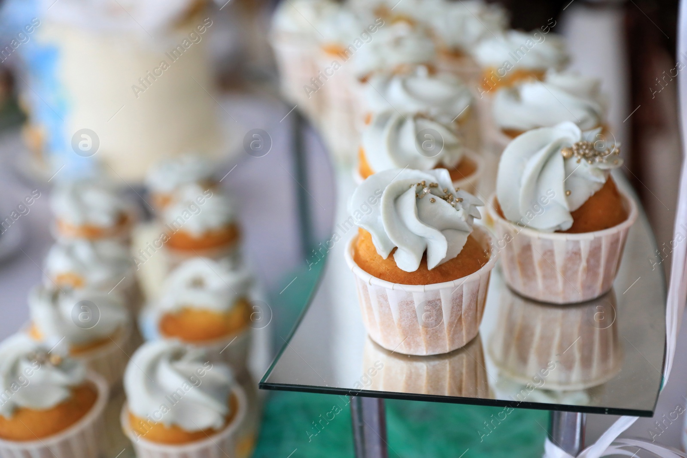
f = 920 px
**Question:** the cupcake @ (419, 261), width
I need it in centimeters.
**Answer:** 5.9 centimeters.

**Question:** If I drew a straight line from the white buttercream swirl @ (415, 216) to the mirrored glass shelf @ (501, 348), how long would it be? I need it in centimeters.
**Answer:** 6.8 centimeters.

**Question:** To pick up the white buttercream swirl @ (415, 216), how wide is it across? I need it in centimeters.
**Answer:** 5.2 centimeters.

